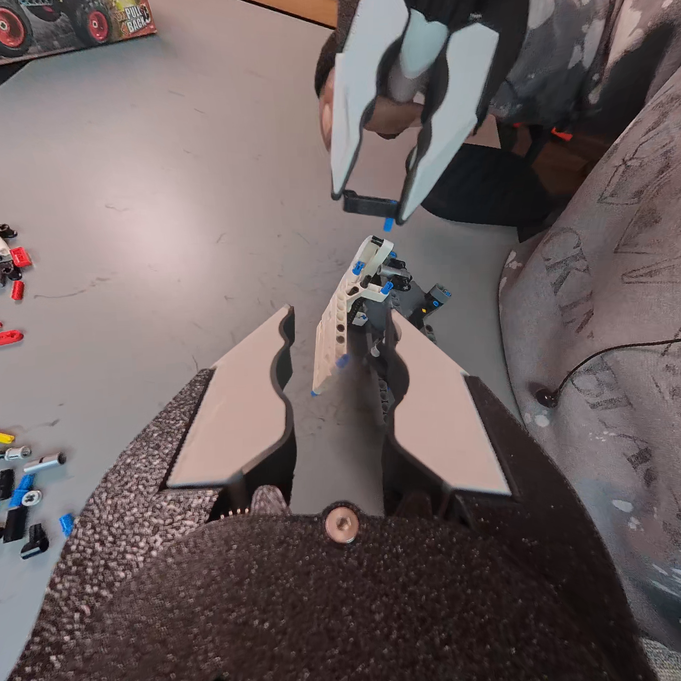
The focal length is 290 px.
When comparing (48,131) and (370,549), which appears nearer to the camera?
(370,549)

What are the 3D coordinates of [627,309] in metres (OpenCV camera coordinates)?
(0.188, -0.020, 0.188)

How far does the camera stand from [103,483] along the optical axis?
6.6cm

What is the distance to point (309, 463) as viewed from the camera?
201mm

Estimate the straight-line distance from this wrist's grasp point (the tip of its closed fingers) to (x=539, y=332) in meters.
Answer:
0.193

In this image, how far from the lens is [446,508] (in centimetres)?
6.5

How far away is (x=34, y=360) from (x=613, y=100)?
50.2cm

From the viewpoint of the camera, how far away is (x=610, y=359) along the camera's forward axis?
7.46 inches

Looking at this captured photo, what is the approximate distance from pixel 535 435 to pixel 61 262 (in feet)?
1.333

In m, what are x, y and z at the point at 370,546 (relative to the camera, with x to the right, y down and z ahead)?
(0.005, 0.035, 0.049)

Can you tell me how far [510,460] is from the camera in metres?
0.067

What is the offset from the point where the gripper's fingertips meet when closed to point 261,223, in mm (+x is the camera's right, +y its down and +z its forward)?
(-78, -101, 130)

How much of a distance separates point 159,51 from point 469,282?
48.5cm

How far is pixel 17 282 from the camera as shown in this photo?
210 millimetres

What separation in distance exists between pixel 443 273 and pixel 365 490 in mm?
220

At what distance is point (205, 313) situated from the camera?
233 mm

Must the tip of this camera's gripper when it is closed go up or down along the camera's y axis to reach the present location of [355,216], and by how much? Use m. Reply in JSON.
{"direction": "up", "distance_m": 0.120}

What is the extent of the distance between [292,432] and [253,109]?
0.428 m

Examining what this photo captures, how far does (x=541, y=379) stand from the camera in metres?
0.234

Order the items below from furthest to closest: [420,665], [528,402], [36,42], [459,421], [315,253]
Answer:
[36,42] > [315,253] > [528,402] > [459,421] > [420,665]

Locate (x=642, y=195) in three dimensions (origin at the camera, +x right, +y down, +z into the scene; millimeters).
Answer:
(206, -98, 194)

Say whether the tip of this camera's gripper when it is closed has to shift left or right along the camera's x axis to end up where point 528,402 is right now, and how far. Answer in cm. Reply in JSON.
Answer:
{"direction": "right", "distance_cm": 15.8}

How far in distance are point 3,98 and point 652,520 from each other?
642 millimetres

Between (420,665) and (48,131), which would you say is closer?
(420,665)

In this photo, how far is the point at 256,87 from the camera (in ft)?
1.229

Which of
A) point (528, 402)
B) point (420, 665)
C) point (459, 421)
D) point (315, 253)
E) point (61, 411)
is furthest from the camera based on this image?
point (315, 253)

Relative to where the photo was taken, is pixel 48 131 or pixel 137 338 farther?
pixel 48 131
